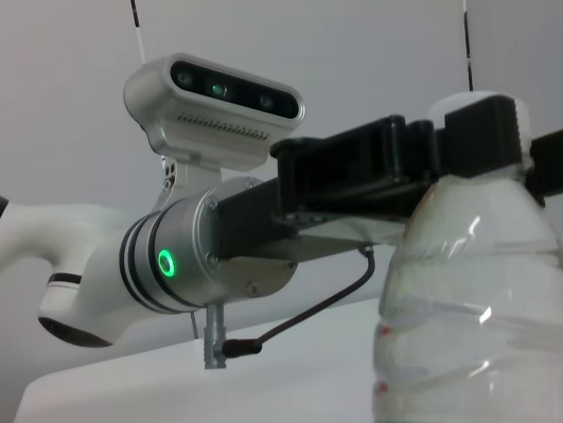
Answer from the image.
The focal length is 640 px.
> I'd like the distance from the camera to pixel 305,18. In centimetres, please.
77.4
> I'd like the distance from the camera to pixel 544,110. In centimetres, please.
69.4
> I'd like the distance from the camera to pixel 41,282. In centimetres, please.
76.8
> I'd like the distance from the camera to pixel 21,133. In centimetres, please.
73.3
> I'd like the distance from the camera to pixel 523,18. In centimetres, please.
69.7
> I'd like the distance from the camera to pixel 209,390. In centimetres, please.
66.3
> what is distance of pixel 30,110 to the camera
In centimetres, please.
73.0
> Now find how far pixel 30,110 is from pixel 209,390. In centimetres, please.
36.5
